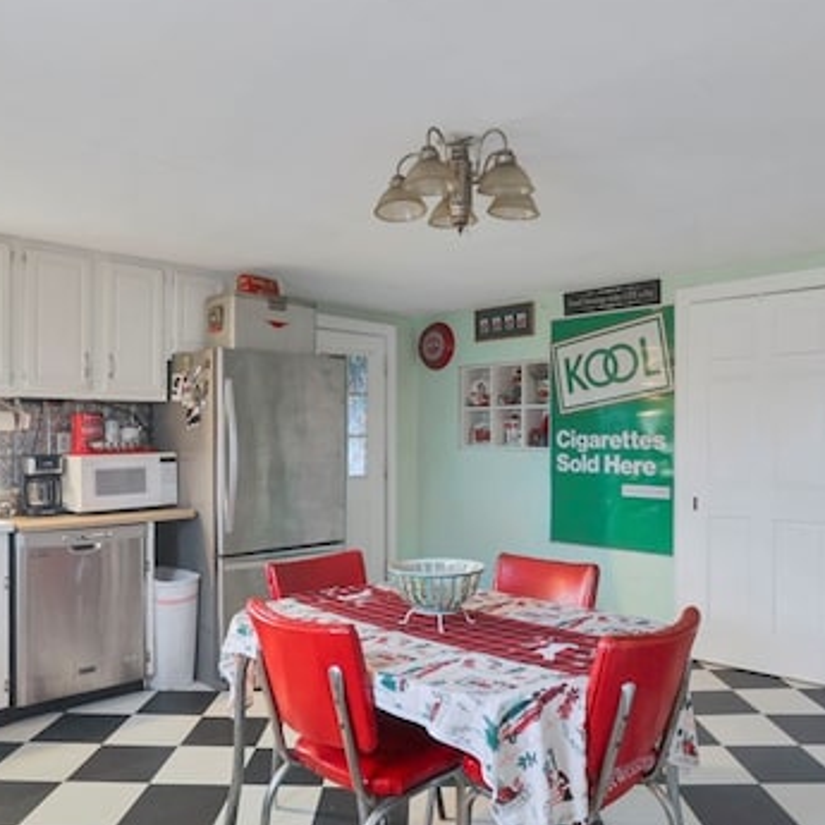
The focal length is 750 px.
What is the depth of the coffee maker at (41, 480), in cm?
382.6
